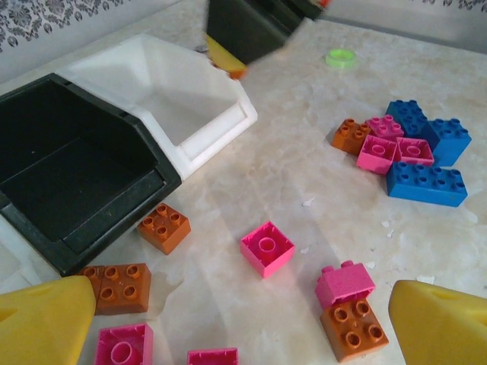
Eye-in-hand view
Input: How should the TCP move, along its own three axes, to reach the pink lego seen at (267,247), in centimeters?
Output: The TCP reaches the pink lego seen at (267,247) after a tool-frame translation of 2.2 centimeters right, 8.1 centimeters down and 12.8 centimeters forward.
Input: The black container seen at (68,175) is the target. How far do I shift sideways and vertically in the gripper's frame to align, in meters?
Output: Move the gripper 0.183 meters left and 0.057 meters down.
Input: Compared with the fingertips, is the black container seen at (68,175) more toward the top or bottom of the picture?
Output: The black container seen at (68,175) is closer to the top edge than the fingertips.
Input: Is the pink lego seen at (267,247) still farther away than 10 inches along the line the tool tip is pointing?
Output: no
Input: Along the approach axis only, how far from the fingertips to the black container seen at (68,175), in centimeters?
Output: 21.8 centimeters forward.
